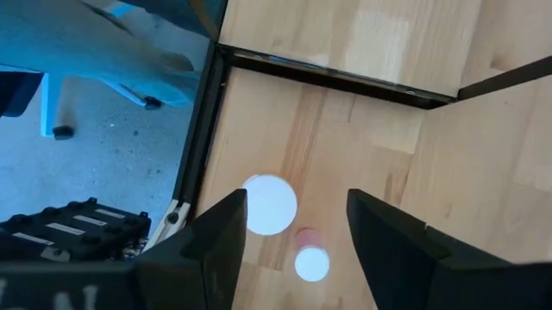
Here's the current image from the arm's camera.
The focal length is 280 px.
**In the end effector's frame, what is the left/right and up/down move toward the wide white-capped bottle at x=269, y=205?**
left 16 mm, down 55 mm

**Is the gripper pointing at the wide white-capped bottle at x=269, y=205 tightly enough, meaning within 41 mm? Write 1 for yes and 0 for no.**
0

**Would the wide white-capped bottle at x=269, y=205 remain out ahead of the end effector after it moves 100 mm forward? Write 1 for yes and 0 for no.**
0

